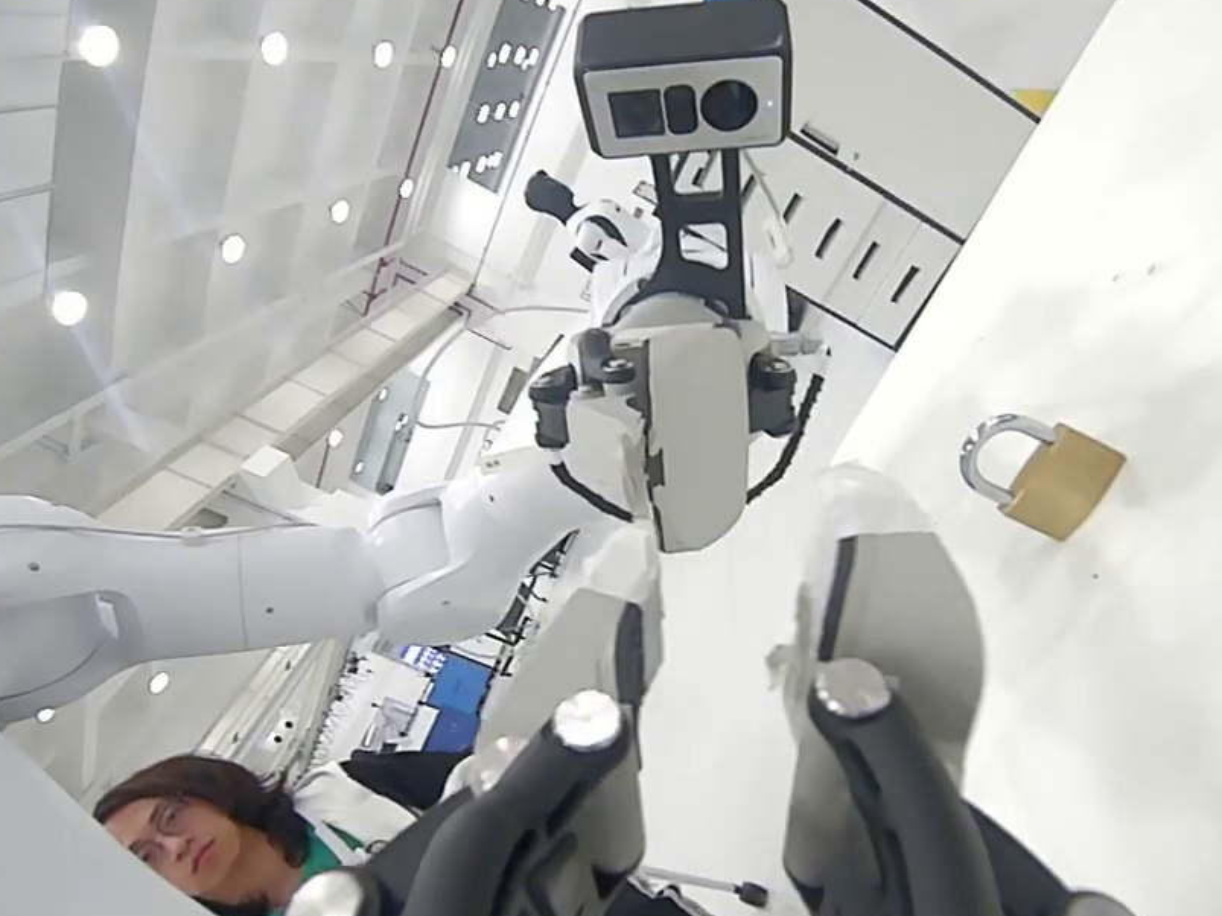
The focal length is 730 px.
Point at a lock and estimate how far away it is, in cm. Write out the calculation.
Pixel: (1050, 475)
Opposite edges: (1009, 518), (1059, 423)
Span in pixels = sqrt((1059 - 1009)**2 + (518 - 423)**2) = 107 px
Actual span ~ 4.5 cm
Distance = focal length * actual span / span in pixels = 730 * 4.5 / 107 = 30.7 cm
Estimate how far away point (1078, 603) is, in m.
0.293
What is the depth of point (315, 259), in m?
5.508
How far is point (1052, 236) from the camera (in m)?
0.420
